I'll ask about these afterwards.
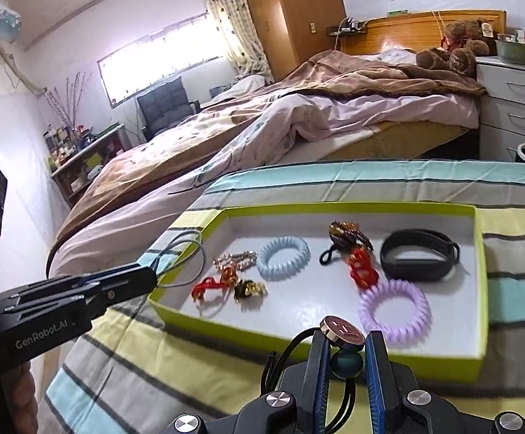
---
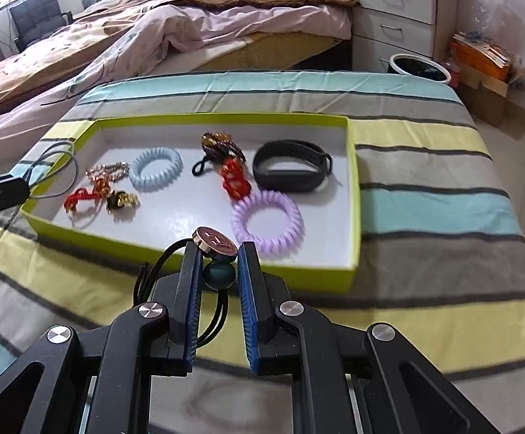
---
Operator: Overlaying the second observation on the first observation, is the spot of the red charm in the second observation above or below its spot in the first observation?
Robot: above
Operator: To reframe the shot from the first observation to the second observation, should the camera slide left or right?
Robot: right
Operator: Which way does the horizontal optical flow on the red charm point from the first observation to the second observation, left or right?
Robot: left
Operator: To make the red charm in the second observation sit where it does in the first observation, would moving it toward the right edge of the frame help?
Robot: yes
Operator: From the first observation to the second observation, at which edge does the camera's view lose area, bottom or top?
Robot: top
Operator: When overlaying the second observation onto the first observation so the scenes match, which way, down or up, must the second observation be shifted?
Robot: down
